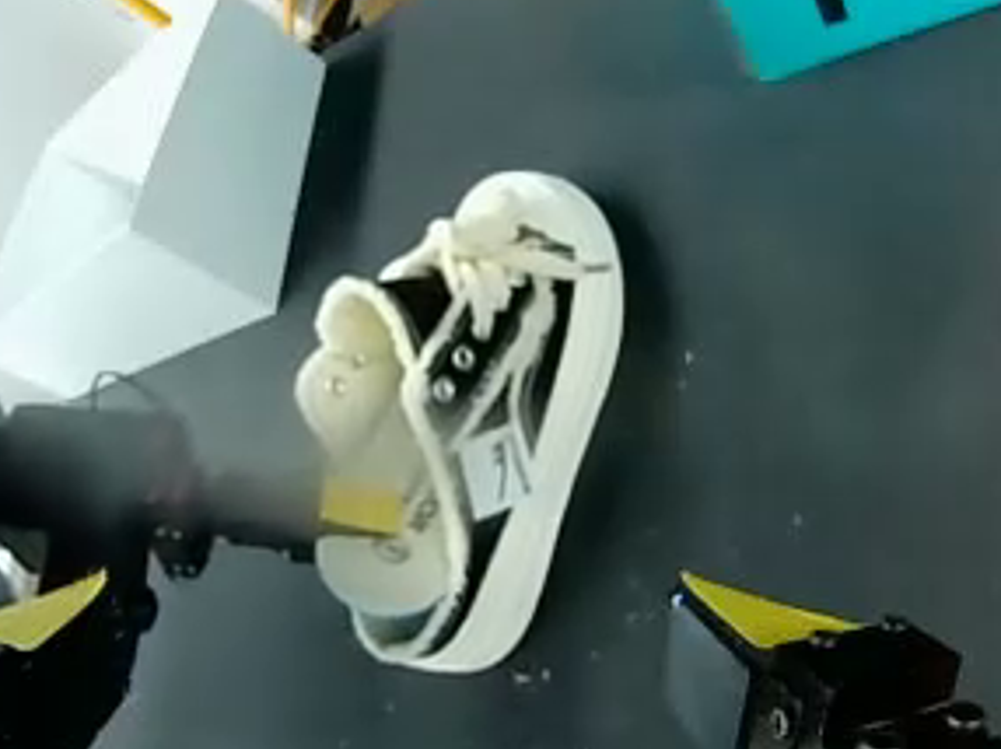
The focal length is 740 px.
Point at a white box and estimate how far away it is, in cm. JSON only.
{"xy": [141, 253], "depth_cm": 50.9}
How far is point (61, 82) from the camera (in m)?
1.766
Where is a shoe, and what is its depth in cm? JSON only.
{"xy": [453, 379], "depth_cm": 30.0}
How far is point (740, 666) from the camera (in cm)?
7.4
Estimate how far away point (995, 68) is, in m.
0.258
